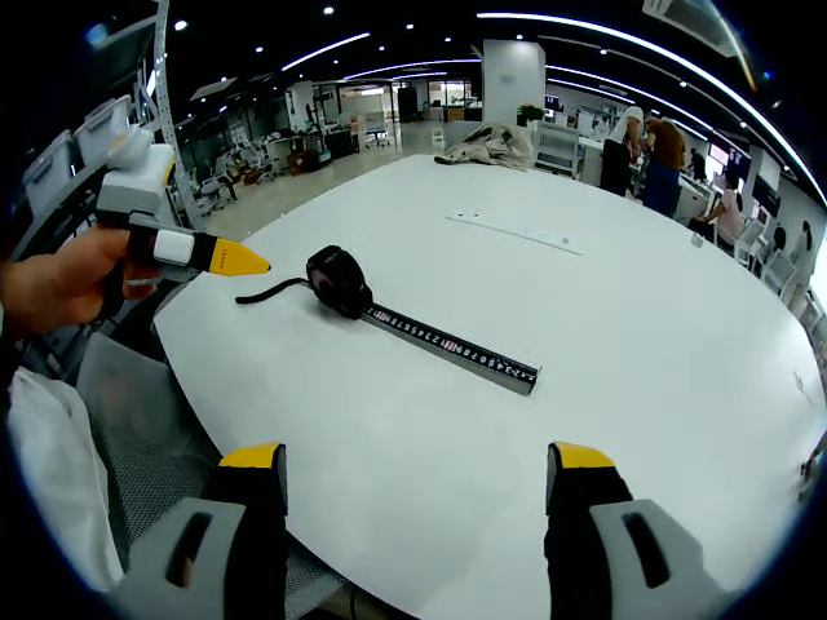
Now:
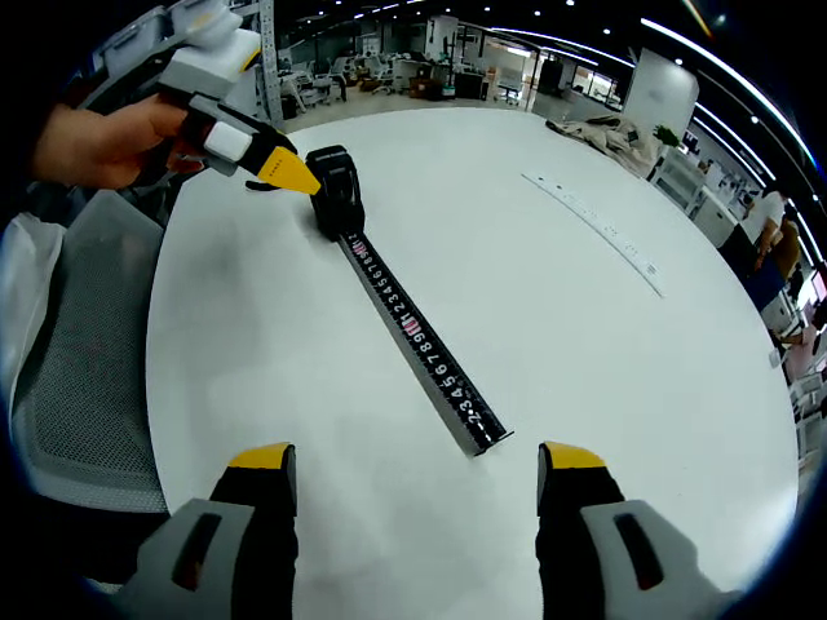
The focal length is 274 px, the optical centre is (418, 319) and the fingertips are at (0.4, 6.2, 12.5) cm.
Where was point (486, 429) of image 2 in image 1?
[526, 374]
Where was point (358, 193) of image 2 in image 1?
[363, 280]
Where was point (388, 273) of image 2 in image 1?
[413, 321]
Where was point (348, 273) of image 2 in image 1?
[384, 335]
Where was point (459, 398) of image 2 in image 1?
[502, 368]
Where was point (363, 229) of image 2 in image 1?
[373, 300]
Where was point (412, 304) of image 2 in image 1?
[443, 332]
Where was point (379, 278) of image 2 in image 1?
[410, 328]
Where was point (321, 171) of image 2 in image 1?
[332, 270]
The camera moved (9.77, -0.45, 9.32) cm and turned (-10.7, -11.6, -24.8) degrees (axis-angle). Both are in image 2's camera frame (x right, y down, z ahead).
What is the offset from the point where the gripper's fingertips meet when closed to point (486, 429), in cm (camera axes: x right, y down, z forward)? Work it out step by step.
Match in image 1: (526, 374)
Lens distortion: small
With the camera's turn undone = (526, 374) rotated by (10.7, 11.6, 24.8) degrees = (564, 381)
Parallax in x = 564 − 486 = 78 px
Pixels from centre = 564 − 418 = 146 px
Depth = (focal length × move right − pixels from centre × move ahead) / parallax = (274 × 9.77 − 146 × 9.32) / 78 = (2676.98 − 1360.72) / 78 = 1316.26 / 78 = 16.9 cm
Right of the camera ≈ 4.6 cm
Down from the camera ≈ 7.4 cm
Offset = (right, down, depth) − fingertips = (4.6, 7.4, 16.9) − (0.4, 6.2, 12.5) = (4.2, 1.2, 4.4) cm
Between the fingers? no
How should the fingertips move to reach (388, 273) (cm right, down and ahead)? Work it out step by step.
Match in image 1: (413, 321)
Lens distortion: small
With the camera's turn undone = (413, 321) rotated by (10.7, 11.6, 24.8) degrees = (479, 280)
Parallax in x = 479 − 388 = 91 px
Pixels from centre = 479 − 418 = 61 px
Depth = (focal length × move right − pixels from centre × move ahead) / parallax = (274 × 9.77 − 61 × 9.32) / 91 = (2676.98 − 568.52) / 91 = 2108.46 / 91 = 23.2 cm
Right of the camera = (x − centre x) × depth / focal length = (388 − 418) × 23.2 / 274 = -2.5 cm
Down from the camera = (y − centre y) × depth / focal length = (273 − 319) × 23.2 / 274 = -3.9 cm
Offset = (right, down, depth) − fingertips = (-2.5, -3.9, 23.2) − (0.4, 6.2, 12.5) = (-2.9, -10.1, 10.7) cm
Between the fingers? no
